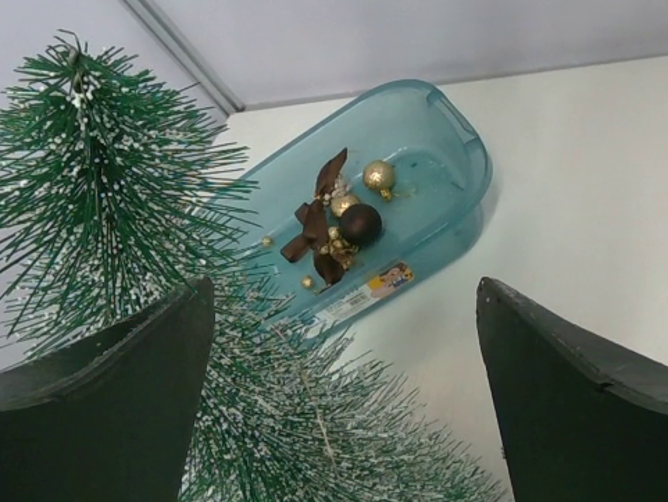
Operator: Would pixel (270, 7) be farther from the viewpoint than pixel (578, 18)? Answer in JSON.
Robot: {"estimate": true}
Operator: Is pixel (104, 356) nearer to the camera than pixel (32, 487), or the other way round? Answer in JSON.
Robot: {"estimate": "pixel (32, 487)"}
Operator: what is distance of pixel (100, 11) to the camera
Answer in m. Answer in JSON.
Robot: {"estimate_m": 0.808}
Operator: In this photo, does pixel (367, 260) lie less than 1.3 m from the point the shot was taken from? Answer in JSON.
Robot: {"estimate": true}
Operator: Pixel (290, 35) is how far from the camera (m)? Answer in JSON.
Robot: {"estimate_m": 0.780}
